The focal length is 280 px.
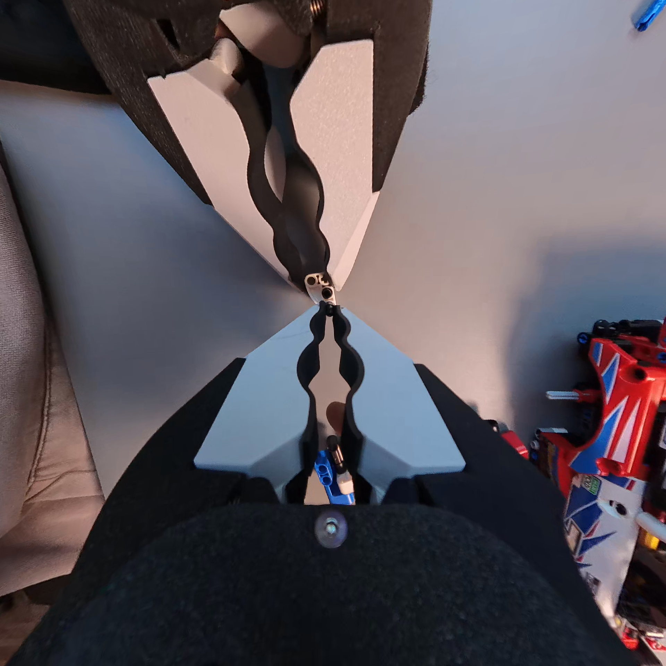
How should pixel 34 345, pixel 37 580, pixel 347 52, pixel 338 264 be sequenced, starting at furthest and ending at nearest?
pixel 37 580
pixel 34 345
pixel 338 264
pixel 347 52

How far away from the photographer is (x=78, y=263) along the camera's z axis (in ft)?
0.553

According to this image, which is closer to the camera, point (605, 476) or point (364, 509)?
point (364, 509)

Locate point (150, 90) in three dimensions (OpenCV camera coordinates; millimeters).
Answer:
(-55, -73, 84)

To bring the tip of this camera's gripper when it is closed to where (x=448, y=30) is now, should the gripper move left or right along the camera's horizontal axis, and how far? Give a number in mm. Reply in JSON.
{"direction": "right", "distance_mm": 56}

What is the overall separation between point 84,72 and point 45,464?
0.230 m

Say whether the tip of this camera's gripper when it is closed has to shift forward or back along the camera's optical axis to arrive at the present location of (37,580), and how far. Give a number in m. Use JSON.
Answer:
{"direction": "forward", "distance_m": 0.053}

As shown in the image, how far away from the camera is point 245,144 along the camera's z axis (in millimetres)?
94

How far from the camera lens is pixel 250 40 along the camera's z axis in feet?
0.297

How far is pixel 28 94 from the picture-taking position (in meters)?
0.148

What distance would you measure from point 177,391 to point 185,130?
0.497ft

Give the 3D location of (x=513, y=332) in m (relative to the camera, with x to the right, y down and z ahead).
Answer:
(0.108, -0.001, 0.167)

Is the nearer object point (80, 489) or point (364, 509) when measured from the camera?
point (364, 509)

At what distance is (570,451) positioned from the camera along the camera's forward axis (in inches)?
6.08

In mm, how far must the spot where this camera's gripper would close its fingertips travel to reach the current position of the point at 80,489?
235

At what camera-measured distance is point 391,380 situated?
8.7cm

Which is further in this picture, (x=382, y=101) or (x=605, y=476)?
(x=605, y=476)

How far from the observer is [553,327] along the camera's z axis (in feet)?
0.544

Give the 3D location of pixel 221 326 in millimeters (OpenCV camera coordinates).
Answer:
(-70, -4, 174)

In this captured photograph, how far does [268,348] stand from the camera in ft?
0.329

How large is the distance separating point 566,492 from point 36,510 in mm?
354

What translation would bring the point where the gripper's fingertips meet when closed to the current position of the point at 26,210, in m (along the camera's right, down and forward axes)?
(-0.178, -0.057, 0.010)

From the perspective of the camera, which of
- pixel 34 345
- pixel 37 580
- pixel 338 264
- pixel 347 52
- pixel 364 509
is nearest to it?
pixel 364 509

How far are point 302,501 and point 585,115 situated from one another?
27.9 cm

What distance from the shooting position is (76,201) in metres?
0.160

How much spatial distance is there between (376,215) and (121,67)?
11.4cm

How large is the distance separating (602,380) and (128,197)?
26.7 centimetres
